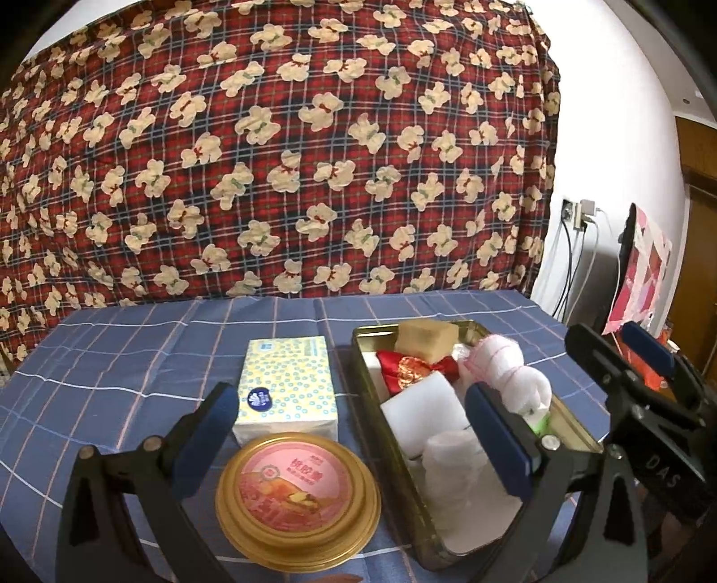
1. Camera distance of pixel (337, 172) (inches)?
Pixel (337, 172) sits 17.8 inches from the camera.
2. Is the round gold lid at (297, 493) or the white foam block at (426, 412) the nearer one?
Comparing how far the round gold lid at (297, 493) and the white foam block at (426, 412) are from the camera, the nearer is the round gold lid.
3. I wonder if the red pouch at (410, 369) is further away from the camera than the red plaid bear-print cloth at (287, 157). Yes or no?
No
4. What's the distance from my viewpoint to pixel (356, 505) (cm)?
Pixel (356, 505) is at a depth of 14.2 centimetres.
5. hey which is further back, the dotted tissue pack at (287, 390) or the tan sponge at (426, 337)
When the dotted tissue pack at (287, 390) and the tan sponge at (426, 337) are compared by camera distance, the farther is the tan sponge.
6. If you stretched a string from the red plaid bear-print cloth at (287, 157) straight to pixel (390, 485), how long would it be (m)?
A string stretched from the red plaid bear-print cloth at (287, 157) to pixel (390, 485) would measure 0.485 metres.
